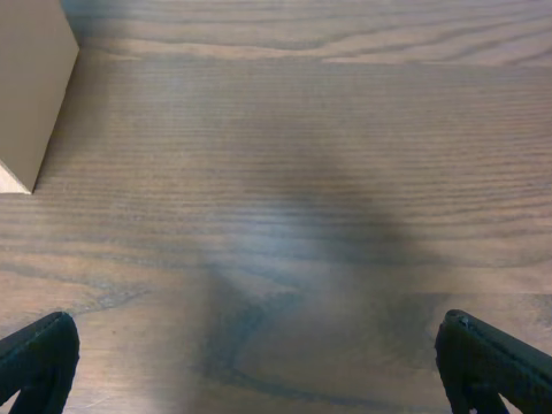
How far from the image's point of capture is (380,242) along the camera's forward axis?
0.212 meters

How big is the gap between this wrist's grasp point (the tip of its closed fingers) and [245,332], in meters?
0.092

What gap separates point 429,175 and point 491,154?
0.158ft

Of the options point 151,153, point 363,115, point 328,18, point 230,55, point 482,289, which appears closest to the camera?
point 482,289

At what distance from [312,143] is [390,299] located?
0.107 metres

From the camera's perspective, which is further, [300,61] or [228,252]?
[300,61]

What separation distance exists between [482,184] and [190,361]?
0.199m

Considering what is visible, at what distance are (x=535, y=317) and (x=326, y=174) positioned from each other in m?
0.132

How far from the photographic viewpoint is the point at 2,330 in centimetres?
17.3

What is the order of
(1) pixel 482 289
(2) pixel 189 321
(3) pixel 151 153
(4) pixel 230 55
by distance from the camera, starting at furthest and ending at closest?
(4) pixel 230 55 → (3) pixel 151 153 → (1) pixel 482 289 → (2) pixel 189 321

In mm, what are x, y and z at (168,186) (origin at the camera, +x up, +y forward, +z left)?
(12, 220, 64)

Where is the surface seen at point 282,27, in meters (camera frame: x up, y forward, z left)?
(0.147, 0.304, -0.005)

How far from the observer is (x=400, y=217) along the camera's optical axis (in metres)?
0.221

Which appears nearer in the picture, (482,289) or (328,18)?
(482,289)

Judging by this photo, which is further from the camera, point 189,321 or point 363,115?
point 363,115

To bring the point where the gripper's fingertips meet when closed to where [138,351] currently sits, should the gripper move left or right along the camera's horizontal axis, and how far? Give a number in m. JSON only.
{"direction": "left", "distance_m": 0.059}

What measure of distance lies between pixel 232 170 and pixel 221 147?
0.065 ft

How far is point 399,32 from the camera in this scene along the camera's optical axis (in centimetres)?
30.9

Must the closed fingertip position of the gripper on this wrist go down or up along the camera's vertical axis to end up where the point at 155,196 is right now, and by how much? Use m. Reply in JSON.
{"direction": "up", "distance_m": 0.041}

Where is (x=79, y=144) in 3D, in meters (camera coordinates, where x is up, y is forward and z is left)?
(0.040, 0.231, 0.126)

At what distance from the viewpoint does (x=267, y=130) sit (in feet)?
0.809

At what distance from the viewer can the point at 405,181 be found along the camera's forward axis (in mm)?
234

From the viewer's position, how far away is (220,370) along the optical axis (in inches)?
6.80

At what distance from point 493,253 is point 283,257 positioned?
0.385 ft

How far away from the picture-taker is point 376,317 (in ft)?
0.626

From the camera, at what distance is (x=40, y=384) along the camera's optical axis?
0.266ft

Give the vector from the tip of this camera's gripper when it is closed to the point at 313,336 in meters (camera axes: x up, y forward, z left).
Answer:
(-0.029, 0.089, -0.024)
